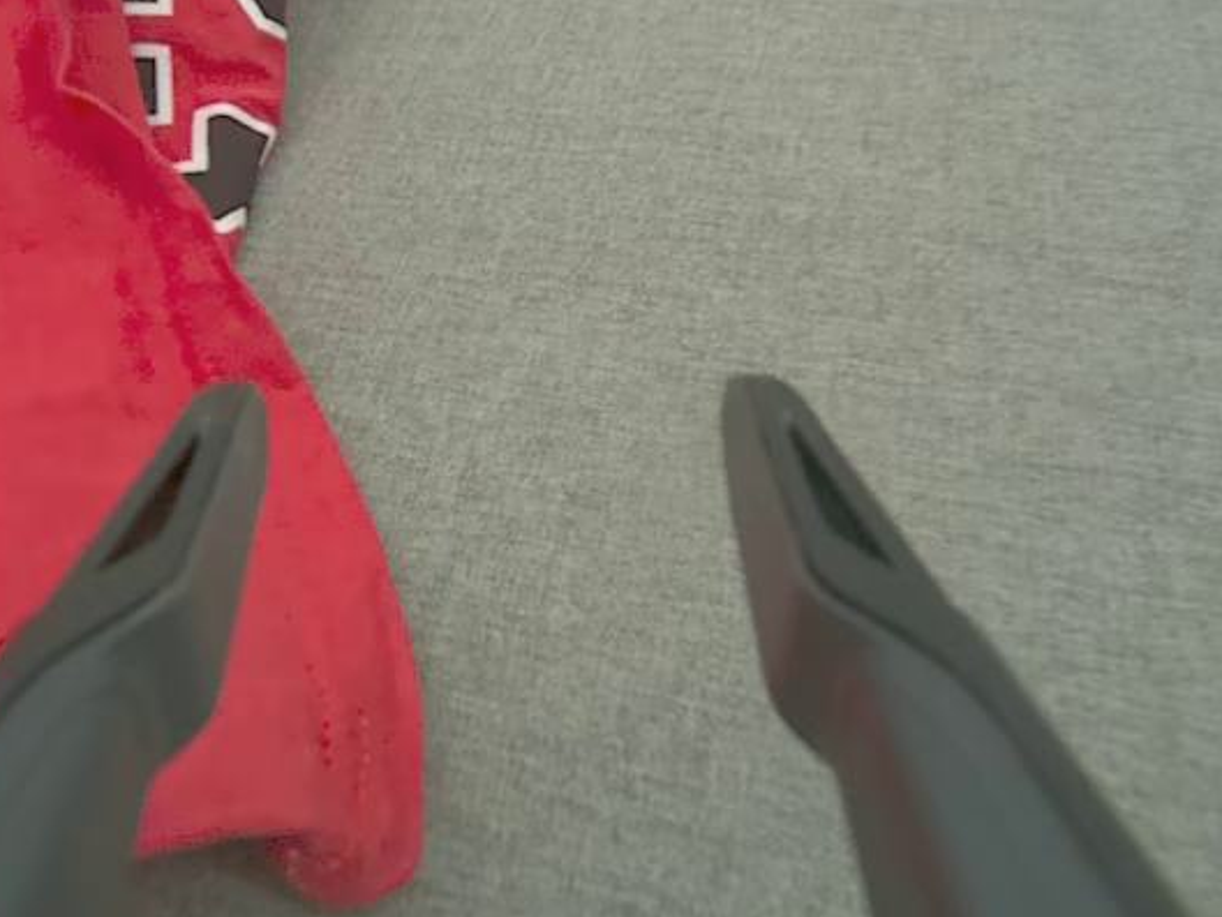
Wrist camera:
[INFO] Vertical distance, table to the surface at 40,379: 0.8 inches
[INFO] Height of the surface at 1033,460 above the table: 0.0 inches
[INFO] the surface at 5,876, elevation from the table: 3.3 inches
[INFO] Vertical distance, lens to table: 5.8 inches
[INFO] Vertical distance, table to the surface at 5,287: 0.9 inches
